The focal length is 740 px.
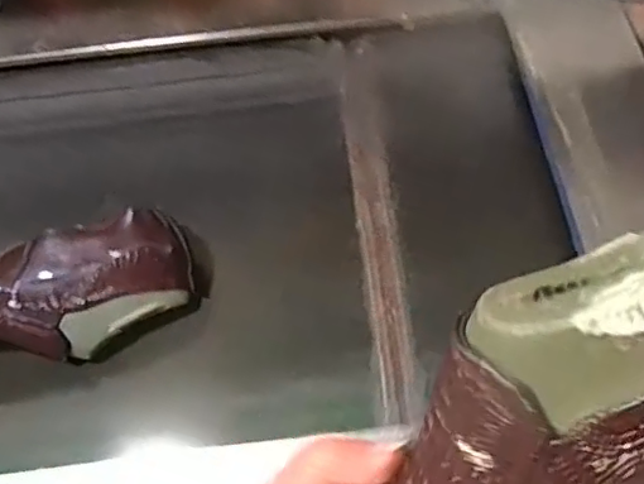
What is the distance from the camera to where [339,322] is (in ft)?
2.447

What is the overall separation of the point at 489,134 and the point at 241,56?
29.3 centimetres

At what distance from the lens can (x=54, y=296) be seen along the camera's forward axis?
2.091 ft

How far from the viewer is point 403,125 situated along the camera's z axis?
0.848 meters

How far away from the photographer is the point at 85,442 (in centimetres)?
67.4

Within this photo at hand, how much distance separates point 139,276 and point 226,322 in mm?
116

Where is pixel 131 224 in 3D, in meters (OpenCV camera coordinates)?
(-0.167, -0.013, 0.668)

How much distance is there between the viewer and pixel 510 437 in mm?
247

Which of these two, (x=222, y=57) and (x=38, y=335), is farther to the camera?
(x=222, y=57)

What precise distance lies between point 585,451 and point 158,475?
0.383 metres

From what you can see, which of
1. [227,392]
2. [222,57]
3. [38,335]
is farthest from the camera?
[222,57]

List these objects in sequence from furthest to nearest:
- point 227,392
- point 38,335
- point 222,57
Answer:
point 222,57
point 227,392
point 38,335

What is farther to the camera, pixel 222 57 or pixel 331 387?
pixel 222 57

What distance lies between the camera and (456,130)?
0.842 m

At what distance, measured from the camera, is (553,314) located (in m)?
0.239

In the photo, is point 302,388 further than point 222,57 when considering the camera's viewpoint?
No

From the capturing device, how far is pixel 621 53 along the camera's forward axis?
2.701ft

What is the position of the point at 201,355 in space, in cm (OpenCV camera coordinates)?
(-11.6, 11.3, 72.2)

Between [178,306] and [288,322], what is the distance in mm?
124

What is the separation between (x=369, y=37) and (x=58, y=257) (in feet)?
1.393

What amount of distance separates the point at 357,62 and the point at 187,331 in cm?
35.8

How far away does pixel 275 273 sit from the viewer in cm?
75.8

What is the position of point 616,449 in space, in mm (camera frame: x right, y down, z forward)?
(97, 68, 233)
